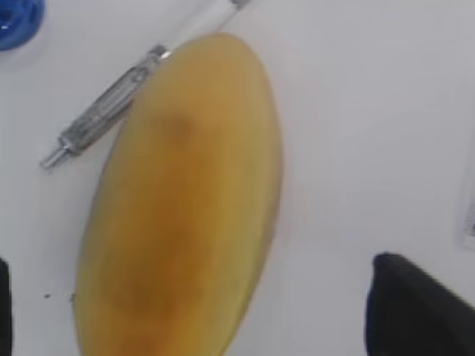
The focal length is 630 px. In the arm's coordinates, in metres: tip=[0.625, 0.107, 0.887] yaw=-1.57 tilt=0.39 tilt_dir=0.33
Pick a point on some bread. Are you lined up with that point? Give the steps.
Bread: at (176, 220)
Going straight down, the gripper lands at: (213, 243)
Offset right in the picture ≈ -0.010 m
Offset up in the picture ≈ 0.006 m
Picture right, in the arm's axes = (cos(yaw), sin(yaw)) = (cos(-1.57), sin(-1.57)) = (0.001, -1.000)
Picture up, in the arm's axes = (-sin(yaw), cos(yaw)) = (1.000, 0.001)
Move = offset right × picture right + offset up × picture up = -0.010 × (0.001, -1.000) + 0.006 × (1.000, 0.001) = (0.006, 0.010) m
Goal = tip + move = (0.625, 0.107) + (0.006, 0.010) = (0.631, 0.117) m
Length of the move = √(0.006² + 0.010²) = 0.012 m
Lined up (within 0.02 m)? 0.012 < 0.02, so yes
